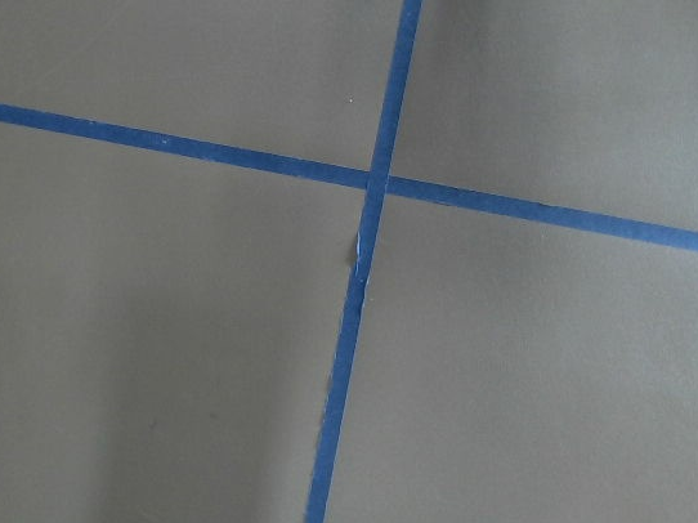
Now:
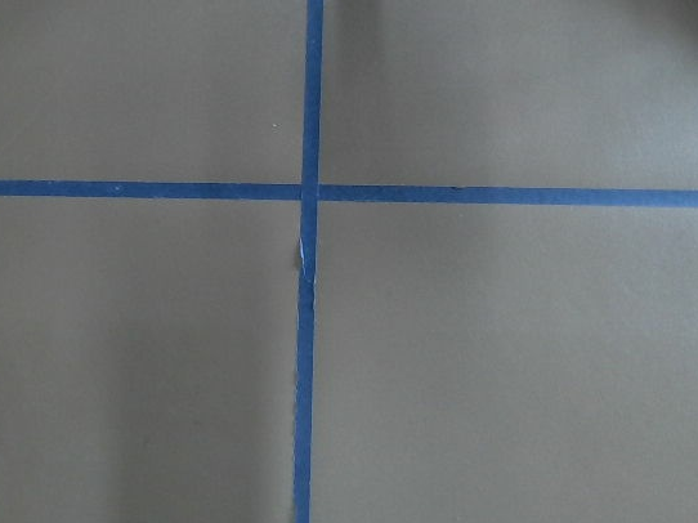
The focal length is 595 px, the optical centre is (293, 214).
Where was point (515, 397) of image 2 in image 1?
[569, 447]
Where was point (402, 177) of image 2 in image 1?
[484, 182]
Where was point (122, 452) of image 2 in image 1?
[125, 433]
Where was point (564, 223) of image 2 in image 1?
[657, 265]
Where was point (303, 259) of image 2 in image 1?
[358, 255]
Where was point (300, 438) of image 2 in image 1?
[323, 452]
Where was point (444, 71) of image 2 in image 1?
[551, 72]
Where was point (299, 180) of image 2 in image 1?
[368, 167]
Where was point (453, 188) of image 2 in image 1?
[539, 205]
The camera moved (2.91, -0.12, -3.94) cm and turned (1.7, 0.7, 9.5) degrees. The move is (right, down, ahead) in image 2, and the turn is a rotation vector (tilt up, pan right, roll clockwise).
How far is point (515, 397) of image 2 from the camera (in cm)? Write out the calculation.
In image 1: (569, 447)
Lens distortion: small
With the camera's turn undone = (569, 447) rotated by (-1.7, -0.7, -9.5) degrees = (599, 417)
Parallax in x = 599 - 515 = 84 px
Pixels from centre = 599 - 293 = 306 px
Depth = (focal length * move right - pixels from centre * move ahead) / parallax = (595 * 2.91 - 306 * (-3.94)) / 84 = (1731.45 - (-1205.64)) / 84 = 2937.09 / 84 = 35.0 cm
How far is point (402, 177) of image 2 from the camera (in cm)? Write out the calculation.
In image 1: (484, 182)
Lens distortion: small
With the camera's turn undone = (484, 182) rotated by (-1.7, -0.7, -9.5) degrees = (469, 169)
Parallax in x = 469 - 402 = 67 px
Pixels from centre = 469 - 293 = 176 px
Depth = (focal length * move right - pixels from centre * move ahead) / parallax = (595 * 2.91 - 176 * (-3.94)) / 67 = (1731.45 - (-693.44)) / 67 = 2424.89 / 67 = 36.2 cm
